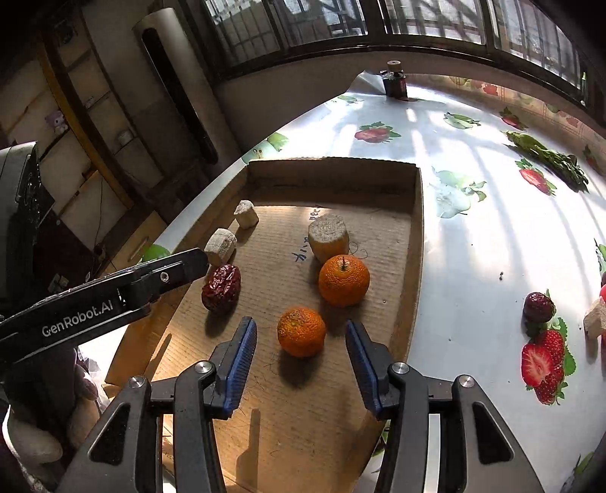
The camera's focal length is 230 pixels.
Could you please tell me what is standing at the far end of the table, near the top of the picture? It is a small dark bottle or jar.
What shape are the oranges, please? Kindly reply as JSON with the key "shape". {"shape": "round"}
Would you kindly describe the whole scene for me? A gripper with two dark fingers is held over a shallow cardboard tray containing two oranges, a wrinkled red date and three pale cut chunks. The tray sits on a table with a white, strawberry-patterned cover, where a small dark bottle, some green leaves and a few other items also lie. Sunlight comes in through the windows behind.
The beige sugarcane chunk at (328, 237) is how far from the camera? The depth is 0.164 meters.
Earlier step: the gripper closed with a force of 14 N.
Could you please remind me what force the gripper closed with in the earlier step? 14 N
